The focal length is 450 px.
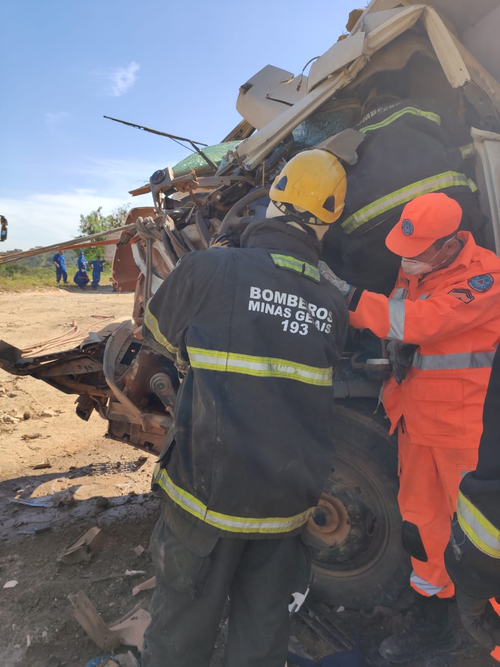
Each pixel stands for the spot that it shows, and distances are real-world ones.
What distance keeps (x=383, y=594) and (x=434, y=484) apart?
26.5 inches

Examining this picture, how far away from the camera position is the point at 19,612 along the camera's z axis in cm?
250

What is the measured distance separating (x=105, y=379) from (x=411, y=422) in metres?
2.04

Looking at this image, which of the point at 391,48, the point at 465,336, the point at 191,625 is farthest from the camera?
the point at 391,48

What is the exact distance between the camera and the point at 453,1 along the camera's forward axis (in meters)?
2.66

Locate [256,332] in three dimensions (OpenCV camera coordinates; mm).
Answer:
(22, -3, 1526)

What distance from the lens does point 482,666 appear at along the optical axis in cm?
212

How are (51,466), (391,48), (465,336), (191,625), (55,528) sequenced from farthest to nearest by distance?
(51,466)
(55,528)
(391,48)
(465,336)
(191,625)

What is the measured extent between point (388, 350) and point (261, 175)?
5.03 ft

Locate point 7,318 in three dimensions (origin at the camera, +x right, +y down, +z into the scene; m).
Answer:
(-5.61, -0.36, 10.34)

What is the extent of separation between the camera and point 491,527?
119 cm

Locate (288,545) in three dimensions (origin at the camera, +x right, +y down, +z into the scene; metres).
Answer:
(0.14, 0.80, 1.68)

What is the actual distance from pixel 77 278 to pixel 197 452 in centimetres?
1792

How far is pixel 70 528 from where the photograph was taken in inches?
129

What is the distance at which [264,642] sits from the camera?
163cm

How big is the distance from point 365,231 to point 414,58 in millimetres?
1186

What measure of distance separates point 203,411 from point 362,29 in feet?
7.33

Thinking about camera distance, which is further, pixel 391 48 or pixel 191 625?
pixel 391 48

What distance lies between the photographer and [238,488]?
4.91 feet

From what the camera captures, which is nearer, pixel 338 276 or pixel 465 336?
pixel 465 336

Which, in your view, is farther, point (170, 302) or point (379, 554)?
point (379, 554)

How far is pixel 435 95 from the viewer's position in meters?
2.68

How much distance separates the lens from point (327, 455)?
5.50ft
